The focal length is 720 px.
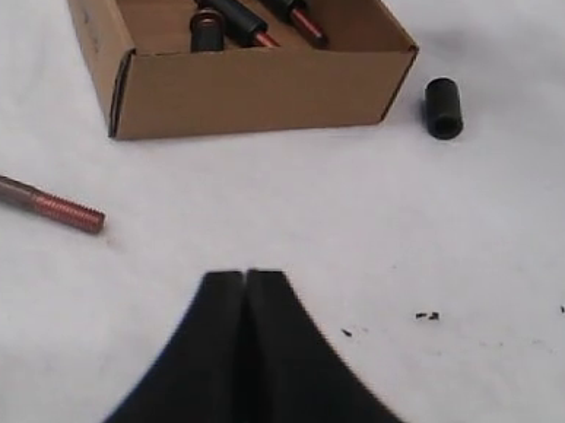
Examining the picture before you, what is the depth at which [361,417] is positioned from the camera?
0.078 meters

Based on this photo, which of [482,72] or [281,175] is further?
[482,72]

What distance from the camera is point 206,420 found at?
3.02 inches

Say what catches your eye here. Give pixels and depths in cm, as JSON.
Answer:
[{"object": "loose black sleeve", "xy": [443, 107], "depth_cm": 39.2}, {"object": "cardboard box", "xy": [264, 92], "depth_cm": 33.4}, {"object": "loose bolt", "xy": [0, 184], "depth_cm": 27.7}]

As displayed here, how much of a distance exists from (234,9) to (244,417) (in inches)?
12.65

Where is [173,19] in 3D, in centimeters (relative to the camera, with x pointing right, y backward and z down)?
(-6.2, -39.7, -10.9)

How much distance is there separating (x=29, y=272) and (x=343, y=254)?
0.430 feet

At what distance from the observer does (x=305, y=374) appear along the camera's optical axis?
8.7cm

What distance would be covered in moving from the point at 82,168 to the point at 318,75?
118 millimetres

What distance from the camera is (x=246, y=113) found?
33.9 cm

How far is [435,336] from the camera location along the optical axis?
0.305m

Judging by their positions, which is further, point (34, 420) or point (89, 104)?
point (89, 104)

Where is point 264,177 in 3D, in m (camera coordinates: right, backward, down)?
(-0.008, -0.337, -0.016)

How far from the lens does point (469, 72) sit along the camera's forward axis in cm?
45.0

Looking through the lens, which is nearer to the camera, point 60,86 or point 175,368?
point 175,368

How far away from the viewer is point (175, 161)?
1.072ft

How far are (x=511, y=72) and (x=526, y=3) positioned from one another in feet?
0.345

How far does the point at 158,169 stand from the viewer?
32.0cm
